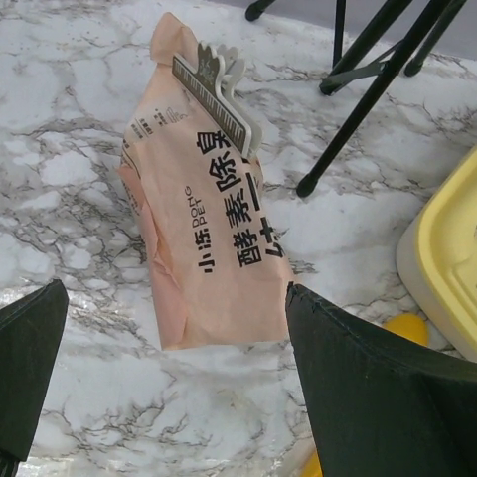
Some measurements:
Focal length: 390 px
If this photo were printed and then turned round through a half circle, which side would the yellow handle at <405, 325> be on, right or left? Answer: left
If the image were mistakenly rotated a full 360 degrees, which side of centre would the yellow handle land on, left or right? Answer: right
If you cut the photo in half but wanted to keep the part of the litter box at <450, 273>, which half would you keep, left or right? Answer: right
